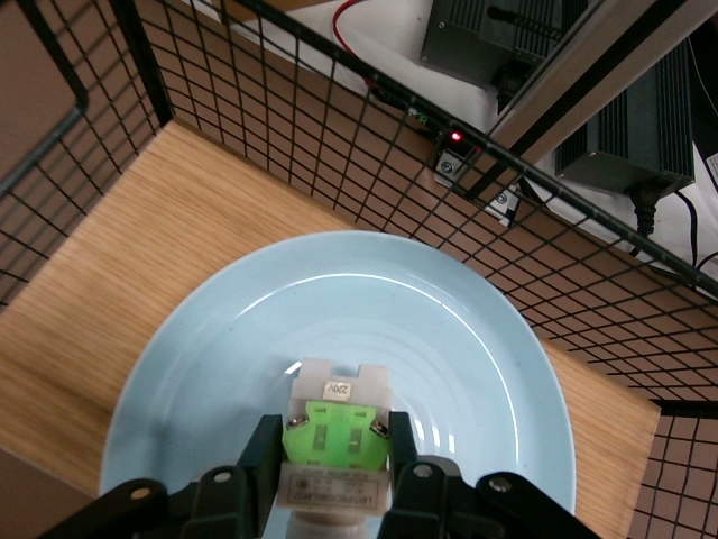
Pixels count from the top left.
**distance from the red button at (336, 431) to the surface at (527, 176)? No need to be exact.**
Around 10 cm.

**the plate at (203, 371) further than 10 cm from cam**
Yes.

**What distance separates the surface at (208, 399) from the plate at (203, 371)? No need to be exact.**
Around 1 cm.

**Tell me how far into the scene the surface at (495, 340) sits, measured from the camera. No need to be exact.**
Around 20 cm.

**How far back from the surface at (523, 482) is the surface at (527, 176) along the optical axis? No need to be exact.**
Around 2 cm.

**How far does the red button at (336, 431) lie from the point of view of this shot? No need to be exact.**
Around 15 cm.

